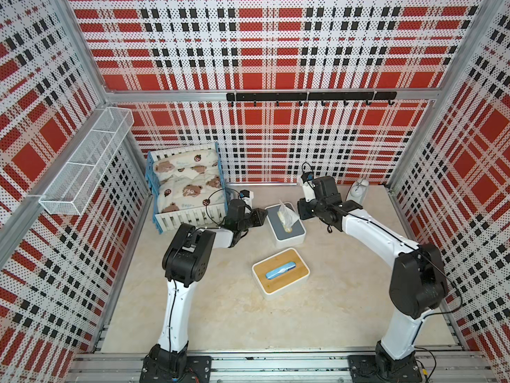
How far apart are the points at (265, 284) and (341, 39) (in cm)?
82.0
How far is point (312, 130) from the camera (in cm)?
107.2
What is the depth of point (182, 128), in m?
1.057
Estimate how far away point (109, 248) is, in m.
0.968
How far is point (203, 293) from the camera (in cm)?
90.1
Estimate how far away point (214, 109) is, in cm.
98.8
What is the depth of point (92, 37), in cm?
78.5
